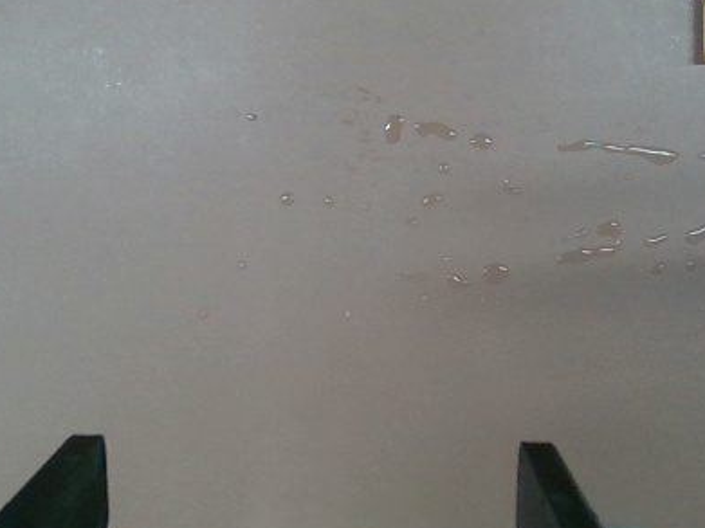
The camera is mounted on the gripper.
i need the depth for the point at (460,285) about 655 mm
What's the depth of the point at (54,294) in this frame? about 652 mm
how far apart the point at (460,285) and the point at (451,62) about 205 mm
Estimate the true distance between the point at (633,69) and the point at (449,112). about 170 mm
